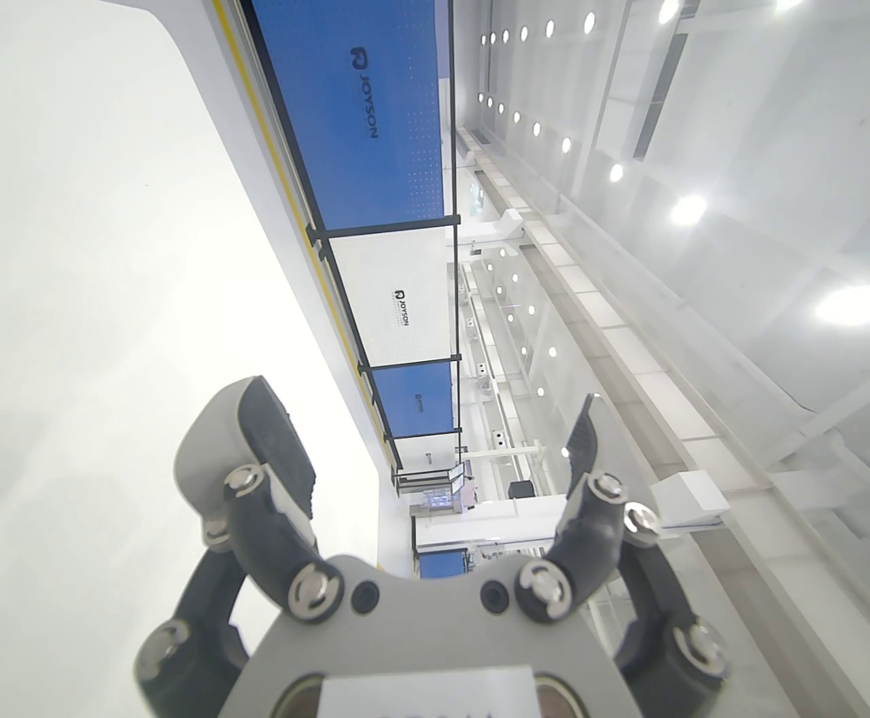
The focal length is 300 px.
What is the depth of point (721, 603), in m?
2.69
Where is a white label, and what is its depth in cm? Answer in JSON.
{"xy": [484, 691], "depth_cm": 4.7}
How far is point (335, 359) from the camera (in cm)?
216.6
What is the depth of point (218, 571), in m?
0.08
